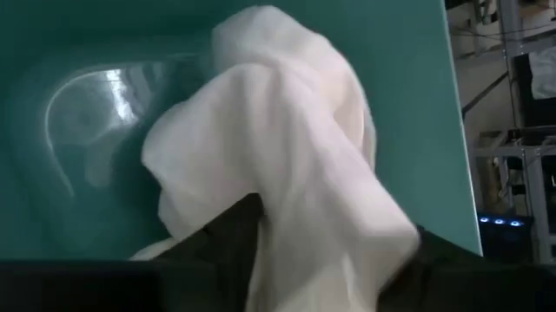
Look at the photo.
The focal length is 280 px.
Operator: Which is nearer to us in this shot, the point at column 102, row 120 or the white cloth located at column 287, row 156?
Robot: The white cloth located at column 287, row 156 is in front.
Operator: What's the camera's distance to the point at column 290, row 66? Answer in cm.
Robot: 10.7 cm, roughly.
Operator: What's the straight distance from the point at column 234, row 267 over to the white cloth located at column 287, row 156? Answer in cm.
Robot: Roughly 3.5 cm.
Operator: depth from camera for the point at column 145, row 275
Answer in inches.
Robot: I'd say 1.4 in.
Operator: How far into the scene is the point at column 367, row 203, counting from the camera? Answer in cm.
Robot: Somewhere near 7.3 cm.
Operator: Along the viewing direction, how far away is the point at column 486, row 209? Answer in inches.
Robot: Approximately 120.8 in.
